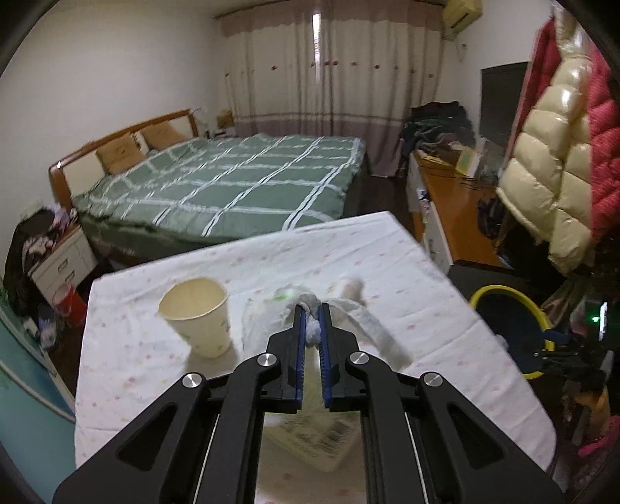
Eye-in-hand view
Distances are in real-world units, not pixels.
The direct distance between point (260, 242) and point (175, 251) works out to 74.8 centimetres.
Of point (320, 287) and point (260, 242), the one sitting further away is point (260, 242).
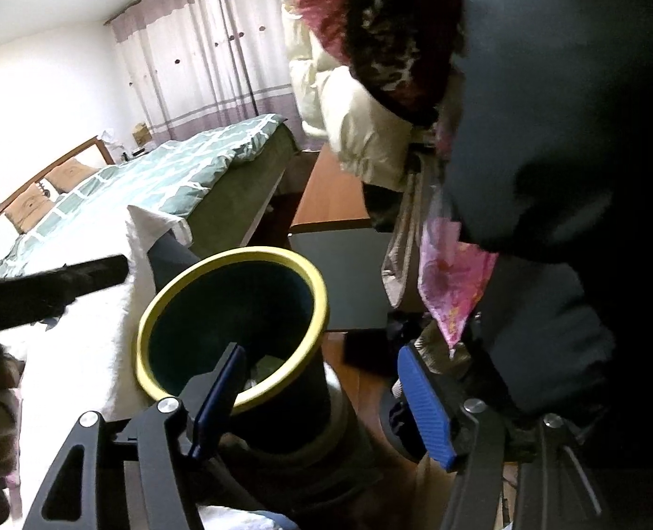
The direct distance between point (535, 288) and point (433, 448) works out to 11.3 centimetres.
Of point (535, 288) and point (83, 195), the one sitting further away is point (83, 195).
